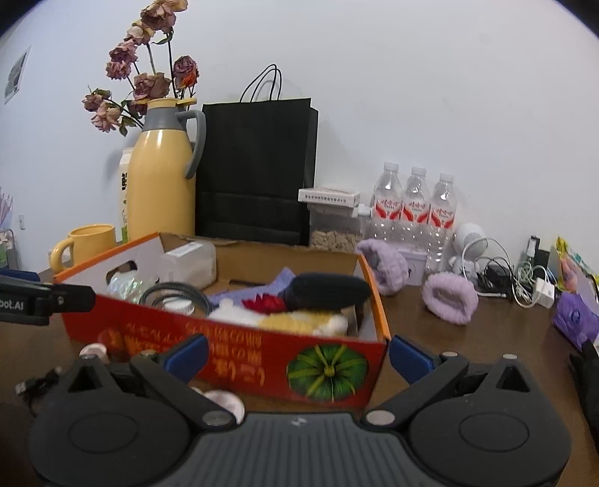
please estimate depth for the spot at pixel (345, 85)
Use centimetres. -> I'd say 52.2 centimetres.
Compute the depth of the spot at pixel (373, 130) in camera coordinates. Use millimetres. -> That's 545 millimetres.
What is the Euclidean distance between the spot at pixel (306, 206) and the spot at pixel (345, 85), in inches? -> roughly 12.1 inches
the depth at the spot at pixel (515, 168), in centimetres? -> Looks like 48.5 centimetres.
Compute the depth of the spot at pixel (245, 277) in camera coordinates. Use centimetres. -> Depth: 42.0 centimetres.
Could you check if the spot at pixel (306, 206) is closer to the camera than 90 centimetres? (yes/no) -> yes
